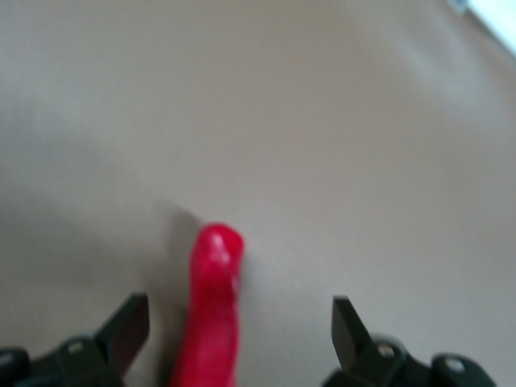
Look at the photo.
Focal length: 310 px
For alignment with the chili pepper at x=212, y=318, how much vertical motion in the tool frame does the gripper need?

Looks like 2 millimetres down.

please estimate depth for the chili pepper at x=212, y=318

Estimated at 165 millimetres.

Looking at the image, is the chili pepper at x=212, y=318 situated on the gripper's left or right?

Left.

